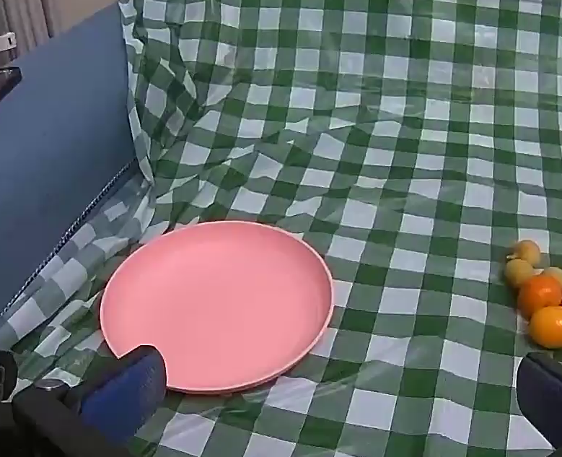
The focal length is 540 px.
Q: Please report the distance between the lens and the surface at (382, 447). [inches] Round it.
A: Depth: 14 in.
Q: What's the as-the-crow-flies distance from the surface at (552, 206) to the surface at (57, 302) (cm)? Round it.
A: Straight line: 51 cm.
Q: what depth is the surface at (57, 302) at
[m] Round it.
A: Somewhere near 0.44 m.
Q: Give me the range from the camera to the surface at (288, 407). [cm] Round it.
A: It's about 38 cm away.
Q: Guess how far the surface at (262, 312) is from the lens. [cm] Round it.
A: 45 cm, roughly.
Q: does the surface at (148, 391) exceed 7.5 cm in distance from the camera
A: Yes
